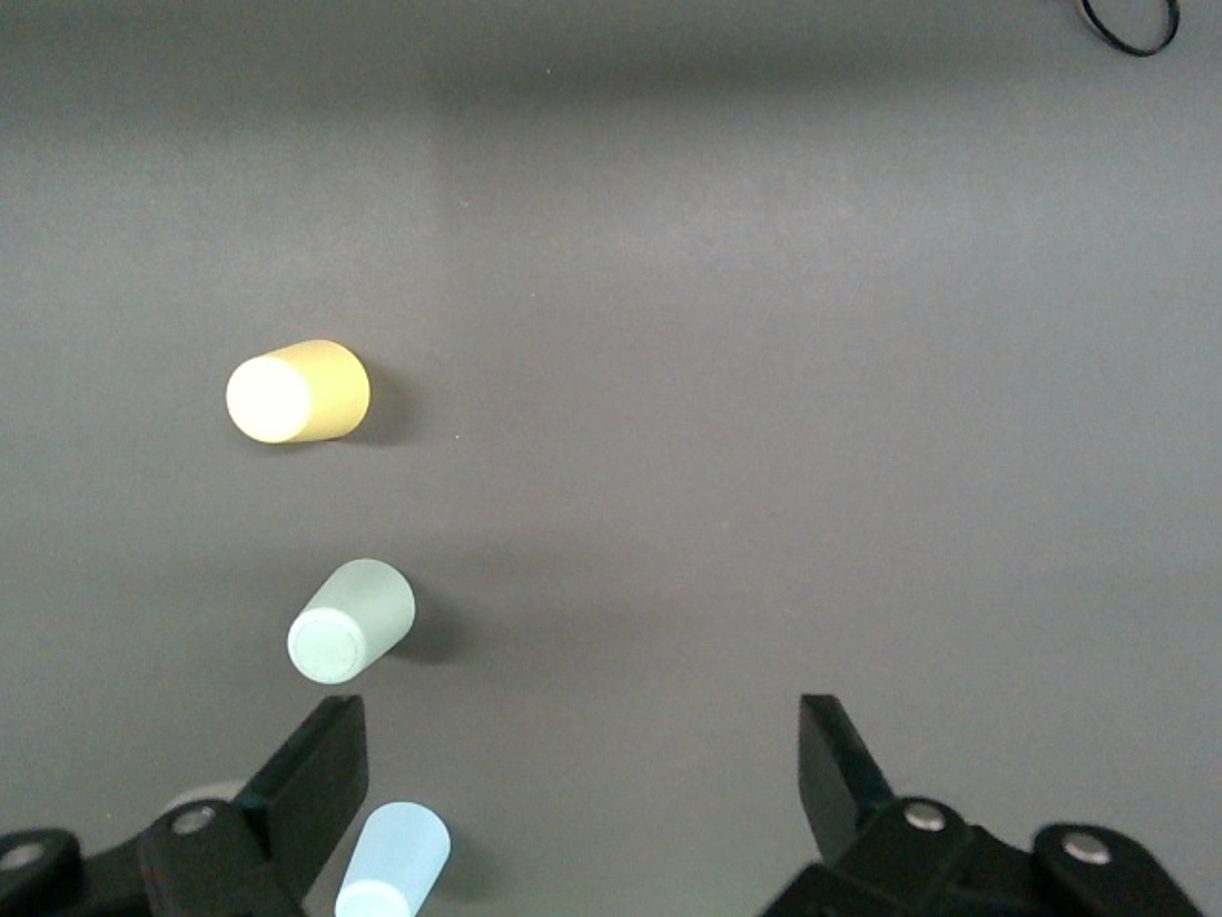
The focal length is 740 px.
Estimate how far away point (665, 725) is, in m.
0.608
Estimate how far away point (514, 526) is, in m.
0.580
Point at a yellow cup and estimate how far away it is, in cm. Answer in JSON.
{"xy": [302, 392], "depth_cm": 48.3}
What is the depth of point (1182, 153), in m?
0.523
